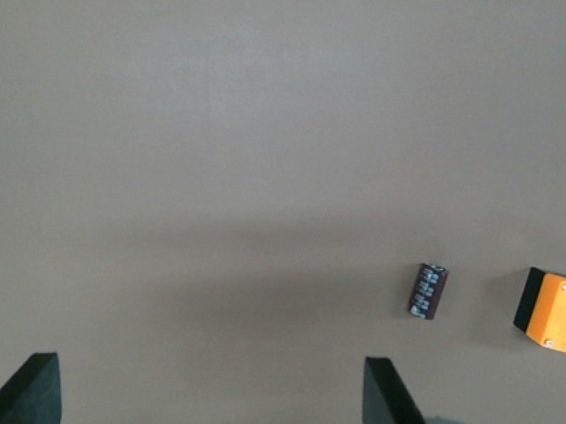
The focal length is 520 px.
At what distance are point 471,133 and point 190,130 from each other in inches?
13.07

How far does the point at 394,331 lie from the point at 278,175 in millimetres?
238

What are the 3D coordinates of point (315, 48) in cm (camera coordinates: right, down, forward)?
(3.7, -19.0, 59.6)

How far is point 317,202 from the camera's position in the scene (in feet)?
2.048

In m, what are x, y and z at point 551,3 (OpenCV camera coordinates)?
(0.311, -0.242, 0.602)

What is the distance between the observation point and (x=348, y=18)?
593mm

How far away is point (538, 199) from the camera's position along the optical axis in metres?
0.637

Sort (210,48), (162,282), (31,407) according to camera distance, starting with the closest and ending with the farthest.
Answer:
(31,407) < (210,48) < (162,282)

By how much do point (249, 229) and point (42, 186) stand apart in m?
0.255

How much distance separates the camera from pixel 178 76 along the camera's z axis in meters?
0.593

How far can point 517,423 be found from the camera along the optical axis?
2.231 feet

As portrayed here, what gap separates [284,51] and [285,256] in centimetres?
24.3

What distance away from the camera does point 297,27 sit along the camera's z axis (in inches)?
23.27

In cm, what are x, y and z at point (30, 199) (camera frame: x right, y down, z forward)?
(-30.6, -1.4, 60.6)

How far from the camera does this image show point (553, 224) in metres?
0.642

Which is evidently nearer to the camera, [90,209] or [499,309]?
[90,209]

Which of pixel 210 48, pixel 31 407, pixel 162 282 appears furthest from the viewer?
pixel 162 282

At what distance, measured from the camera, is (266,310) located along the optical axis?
642 mm

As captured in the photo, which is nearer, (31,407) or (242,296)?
(31,407)

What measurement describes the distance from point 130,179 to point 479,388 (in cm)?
50.2

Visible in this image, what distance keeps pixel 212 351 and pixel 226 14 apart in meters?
0.407

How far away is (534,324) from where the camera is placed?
621 mm

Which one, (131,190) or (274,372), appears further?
(274,372)
